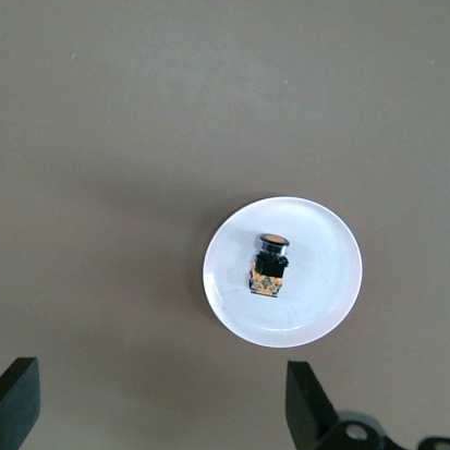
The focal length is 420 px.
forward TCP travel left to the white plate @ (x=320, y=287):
33.6 cm
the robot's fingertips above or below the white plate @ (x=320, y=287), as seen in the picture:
below
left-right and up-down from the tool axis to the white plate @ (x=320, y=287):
16.6 cm to the right / 6.3 cm down
